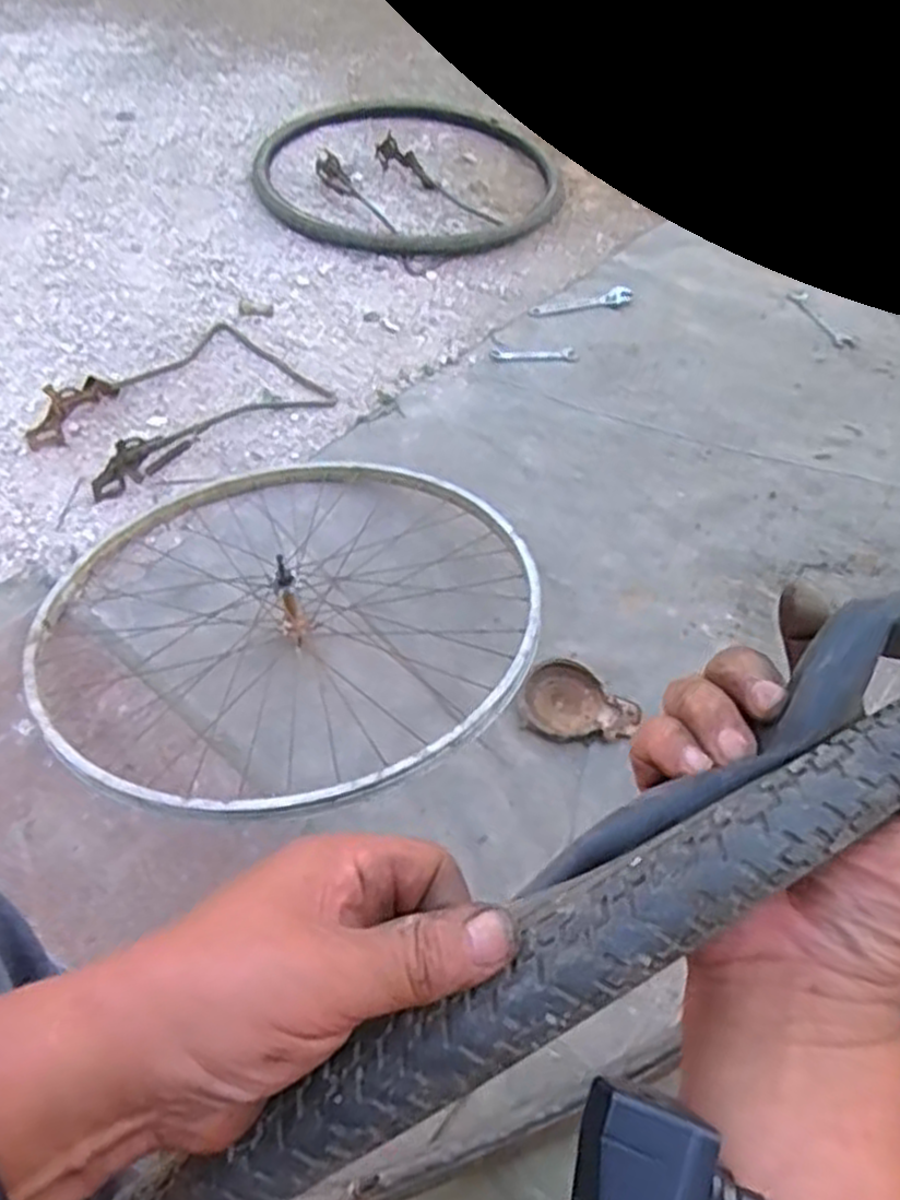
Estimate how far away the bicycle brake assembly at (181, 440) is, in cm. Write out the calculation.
Endpoints: (27, 442), (336, 399)
Physical size ≈ 48.0 cm
Size in the image = √((336 - 27)² + (442 - 399)²) = 312 px
Focal length ≈ 840 px
Distance from the camera = focal length · physical size / size in the image = 840 · 48.0 / 312 = 129.2 cm
